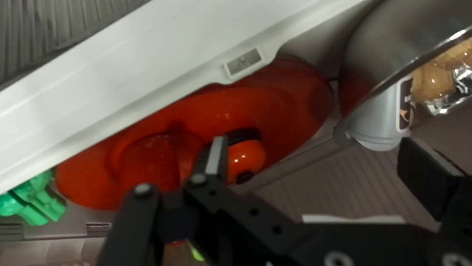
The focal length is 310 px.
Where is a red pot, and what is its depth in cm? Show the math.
Location: (290, 96)
Opposite edges: (83, 206), (327, 81)
Size in the image = √((327 - 83)² + (206 - 81)²) = 274 px
Physical size ≈ 24.3 cm
Depth = focal length · physical size / size in the image = 310 · 24.3 / 274 = 27.5 cm
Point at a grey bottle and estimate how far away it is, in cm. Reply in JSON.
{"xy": [377, 117], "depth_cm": 21.2}
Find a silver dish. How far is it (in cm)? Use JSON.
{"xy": [388, 37], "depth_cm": 20.0}
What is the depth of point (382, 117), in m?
0.210
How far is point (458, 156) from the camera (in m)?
0.423
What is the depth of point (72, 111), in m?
0.186
